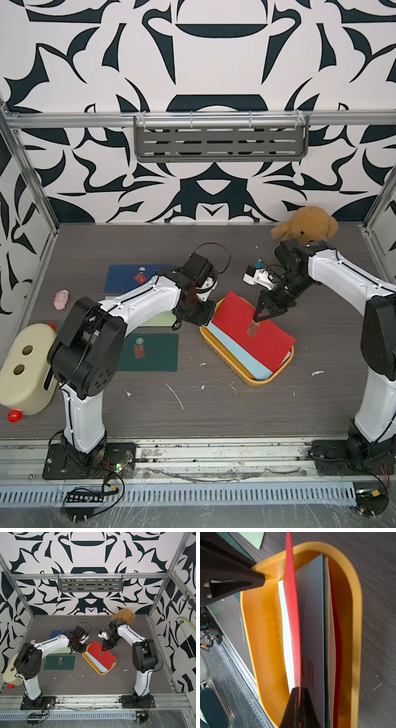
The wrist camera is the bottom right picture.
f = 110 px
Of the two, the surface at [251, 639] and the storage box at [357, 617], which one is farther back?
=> The surface at [251, 639]
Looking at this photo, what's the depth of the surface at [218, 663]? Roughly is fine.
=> 21 inches
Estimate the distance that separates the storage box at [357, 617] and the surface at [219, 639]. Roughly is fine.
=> 20 inches
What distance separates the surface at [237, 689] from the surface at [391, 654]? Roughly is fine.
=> 21 inches
